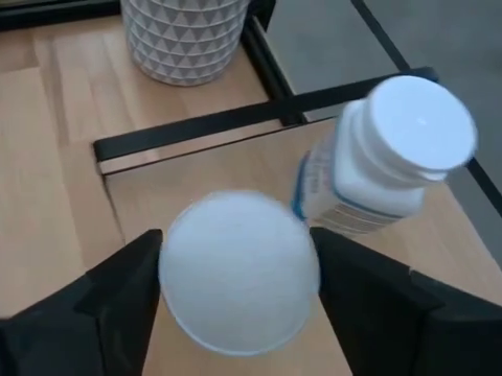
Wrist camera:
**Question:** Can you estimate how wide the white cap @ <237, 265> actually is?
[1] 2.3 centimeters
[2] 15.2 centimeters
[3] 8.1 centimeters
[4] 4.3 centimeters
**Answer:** 4

